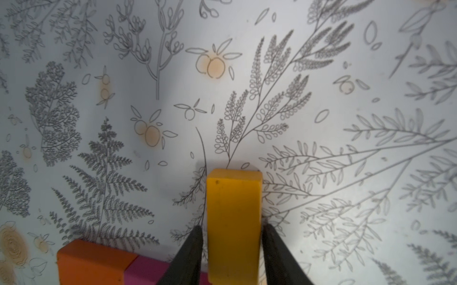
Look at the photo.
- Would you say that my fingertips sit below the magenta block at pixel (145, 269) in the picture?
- no
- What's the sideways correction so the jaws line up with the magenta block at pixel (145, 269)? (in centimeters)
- 5.9 centimeters left
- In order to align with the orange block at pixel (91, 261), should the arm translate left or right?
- left
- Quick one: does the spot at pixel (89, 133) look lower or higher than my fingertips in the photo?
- higher
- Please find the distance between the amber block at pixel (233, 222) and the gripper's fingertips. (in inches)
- about 0.6 inches
